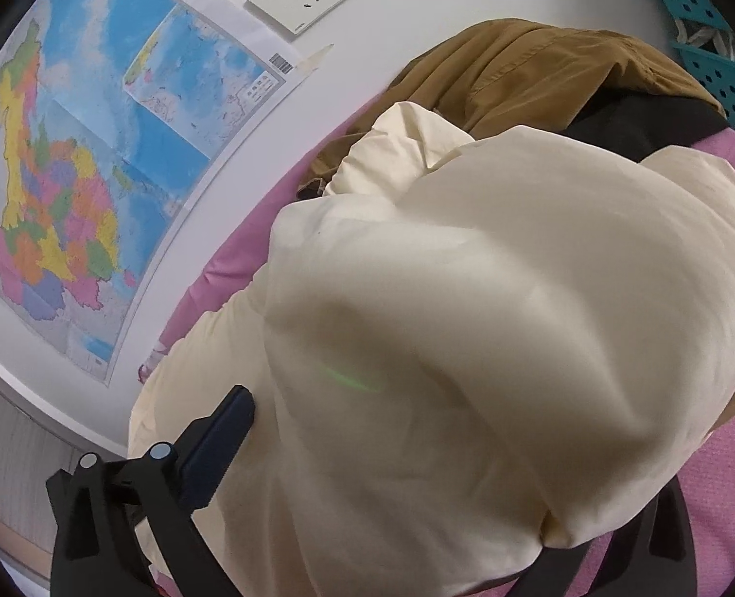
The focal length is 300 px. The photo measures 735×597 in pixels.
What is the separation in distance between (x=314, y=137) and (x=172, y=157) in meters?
0.18

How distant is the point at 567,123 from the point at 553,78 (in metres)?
0.04

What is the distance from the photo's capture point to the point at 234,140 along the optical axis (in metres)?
0.29

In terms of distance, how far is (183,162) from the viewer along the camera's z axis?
29.2cm

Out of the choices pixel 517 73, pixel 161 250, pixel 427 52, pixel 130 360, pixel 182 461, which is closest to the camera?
pixel 182 461

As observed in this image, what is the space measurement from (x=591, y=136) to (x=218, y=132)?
1.153ft

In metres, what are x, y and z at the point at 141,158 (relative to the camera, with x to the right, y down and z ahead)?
(-0.294, -0.182, 0.274)

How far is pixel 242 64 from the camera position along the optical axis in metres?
0.23

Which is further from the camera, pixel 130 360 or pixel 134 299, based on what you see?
pixel 130 360

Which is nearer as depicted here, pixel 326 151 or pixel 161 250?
pixel 326 151

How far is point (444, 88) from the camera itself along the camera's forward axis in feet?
0.60

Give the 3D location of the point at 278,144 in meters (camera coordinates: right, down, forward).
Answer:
(-0.101, -0.174, 0.296)

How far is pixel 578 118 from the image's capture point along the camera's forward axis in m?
0.11

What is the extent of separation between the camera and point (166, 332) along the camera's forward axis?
47.2cm

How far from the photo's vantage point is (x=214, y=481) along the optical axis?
68 millimetres

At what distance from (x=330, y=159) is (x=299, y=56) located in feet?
0.42

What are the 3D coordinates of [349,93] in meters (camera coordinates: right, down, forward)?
(-0.020, -0.216, 0.261)

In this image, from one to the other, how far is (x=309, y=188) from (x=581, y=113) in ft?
0.76

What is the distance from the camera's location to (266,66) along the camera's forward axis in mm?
232

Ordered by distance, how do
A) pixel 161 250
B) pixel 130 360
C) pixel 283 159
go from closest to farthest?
pixel 283 159, pixel 161 250, pixel 130 360

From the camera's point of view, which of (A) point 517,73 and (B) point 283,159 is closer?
(A) point 517,73

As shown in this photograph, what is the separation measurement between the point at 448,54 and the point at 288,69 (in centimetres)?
16.3

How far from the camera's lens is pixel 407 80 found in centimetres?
21.2
